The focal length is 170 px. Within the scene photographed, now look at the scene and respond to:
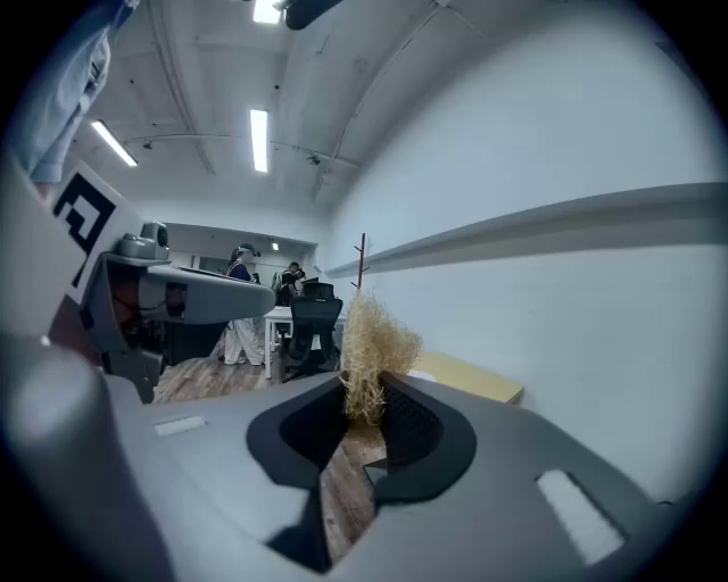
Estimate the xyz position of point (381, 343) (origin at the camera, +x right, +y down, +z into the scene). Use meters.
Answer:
(0.010, 0.036, 0.109)

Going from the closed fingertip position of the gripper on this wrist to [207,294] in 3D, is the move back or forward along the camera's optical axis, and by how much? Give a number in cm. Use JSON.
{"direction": "back", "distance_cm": 2.0}

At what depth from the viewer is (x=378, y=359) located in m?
0.101

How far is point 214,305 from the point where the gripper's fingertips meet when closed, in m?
0.104

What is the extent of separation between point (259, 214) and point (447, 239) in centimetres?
343.7

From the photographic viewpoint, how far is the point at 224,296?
0.098 m

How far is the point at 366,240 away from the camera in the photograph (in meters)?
1.779

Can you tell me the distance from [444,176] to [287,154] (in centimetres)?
256.1

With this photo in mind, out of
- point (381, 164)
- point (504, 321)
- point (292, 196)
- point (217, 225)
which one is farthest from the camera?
point (292, 196)

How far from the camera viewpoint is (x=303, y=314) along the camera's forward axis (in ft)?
4.846

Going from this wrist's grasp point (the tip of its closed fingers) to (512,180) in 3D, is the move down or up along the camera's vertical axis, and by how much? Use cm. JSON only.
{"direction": "up", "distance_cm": 53.0}

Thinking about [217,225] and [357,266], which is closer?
[357,266]

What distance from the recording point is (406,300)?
53.36 inches

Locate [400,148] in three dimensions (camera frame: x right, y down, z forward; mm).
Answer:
(323, -1328, 1346)

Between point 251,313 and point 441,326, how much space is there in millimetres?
1084

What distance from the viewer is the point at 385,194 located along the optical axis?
1541mm

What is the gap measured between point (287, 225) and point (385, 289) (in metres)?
2.658

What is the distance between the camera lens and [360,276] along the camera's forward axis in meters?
1.722

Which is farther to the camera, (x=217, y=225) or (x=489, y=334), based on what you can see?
(x=217, y=225)

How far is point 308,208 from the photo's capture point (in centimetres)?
333.1

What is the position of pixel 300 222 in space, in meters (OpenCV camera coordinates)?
(-1.355, -1.362, 3.275)

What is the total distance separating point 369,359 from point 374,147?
8.508ft

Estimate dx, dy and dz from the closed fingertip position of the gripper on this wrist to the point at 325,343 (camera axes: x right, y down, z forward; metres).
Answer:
(-0.397, 0.495, 1.517)

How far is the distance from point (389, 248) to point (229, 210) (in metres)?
3.331

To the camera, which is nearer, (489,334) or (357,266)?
(489,334)

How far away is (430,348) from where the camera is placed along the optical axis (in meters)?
1.074

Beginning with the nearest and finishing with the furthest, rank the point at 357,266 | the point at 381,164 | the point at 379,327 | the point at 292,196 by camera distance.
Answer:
the point at 379,327 < the point at 381,164 < the point at 357,266 < the point at 292,196
